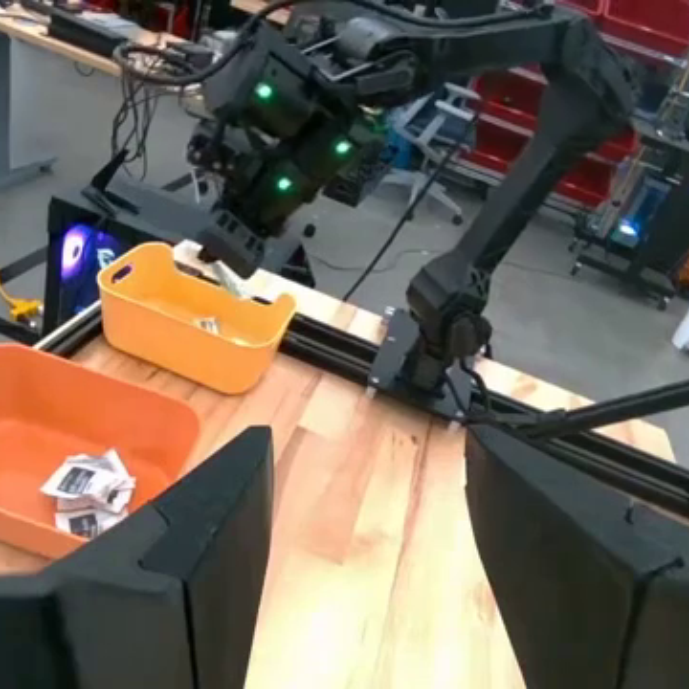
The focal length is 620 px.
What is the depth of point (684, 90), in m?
3.528
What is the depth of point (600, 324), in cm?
326.8
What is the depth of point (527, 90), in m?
3.705
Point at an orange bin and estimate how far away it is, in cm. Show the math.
Position in the image: (20, 410)
Endpoints: (4, 540), (66, 363)
Size in pixels = sqrt((66 - 4)^2 + (540 - 363)^2) = 188 px
Real size: about 15.2 cm
Distance = focal length * real size / size in pixels = 620 * 15.2 / 188 = 50.1 cm
